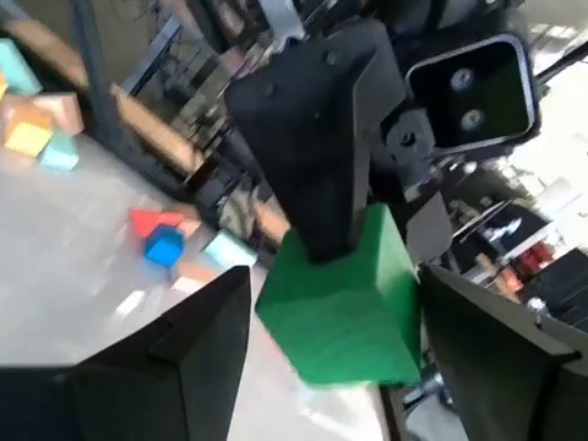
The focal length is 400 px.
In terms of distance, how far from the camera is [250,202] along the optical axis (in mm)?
581

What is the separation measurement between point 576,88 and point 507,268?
1.724 meters

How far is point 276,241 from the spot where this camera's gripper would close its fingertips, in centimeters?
50.2

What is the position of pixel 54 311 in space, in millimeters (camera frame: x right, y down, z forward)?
(-185, 70, 303)

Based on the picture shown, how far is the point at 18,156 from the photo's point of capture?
381 mm

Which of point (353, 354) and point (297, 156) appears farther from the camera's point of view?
point (297, 156)

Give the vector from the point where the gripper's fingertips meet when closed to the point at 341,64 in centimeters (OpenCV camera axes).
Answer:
(0.4, -6.6, 1.2)

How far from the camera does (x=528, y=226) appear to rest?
326.9cm

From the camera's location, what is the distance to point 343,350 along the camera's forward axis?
9.0 cm

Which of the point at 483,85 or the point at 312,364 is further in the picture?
the point at 483,85

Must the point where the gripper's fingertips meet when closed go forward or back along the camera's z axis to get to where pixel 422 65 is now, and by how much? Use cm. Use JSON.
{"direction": "forward", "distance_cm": 4.9}

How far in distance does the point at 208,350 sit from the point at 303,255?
3.6cm

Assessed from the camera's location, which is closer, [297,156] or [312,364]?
[312,364]

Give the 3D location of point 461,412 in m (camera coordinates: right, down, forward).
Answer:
(0.035, 0.040, 0.083)

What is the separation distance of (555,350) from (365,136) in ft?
0.241

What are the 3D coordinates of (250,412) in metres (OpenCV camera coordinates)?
(-0.042, 0.183, 0.378)

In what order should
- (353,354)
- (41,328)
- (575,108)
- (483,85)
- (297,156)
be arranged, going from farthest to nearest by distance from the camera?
(575,108) → (41,328) → (483,85) → (297,156) → (353,354)

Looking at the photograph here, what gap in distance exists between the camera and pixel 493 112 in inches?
6.21

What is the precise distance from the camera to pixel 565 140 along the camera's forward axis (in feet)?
11.572

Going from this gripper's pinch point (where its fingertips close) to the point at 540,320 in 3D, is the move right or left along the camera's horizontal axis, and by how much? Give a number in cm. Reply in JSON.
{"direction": "right", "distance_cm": 3.6}

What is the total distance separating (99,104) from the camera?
0.459 metres

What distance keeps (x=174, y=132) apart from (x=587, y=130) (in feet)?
12.915

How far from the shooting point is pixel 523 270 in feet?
10.787

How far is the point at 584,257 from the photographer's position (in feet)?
10.013

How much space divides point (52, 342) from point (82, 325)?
0.094ft

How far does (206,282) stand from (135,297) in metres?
0.085

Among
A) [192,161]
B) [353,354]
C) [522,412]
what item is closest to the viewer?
[522,412]
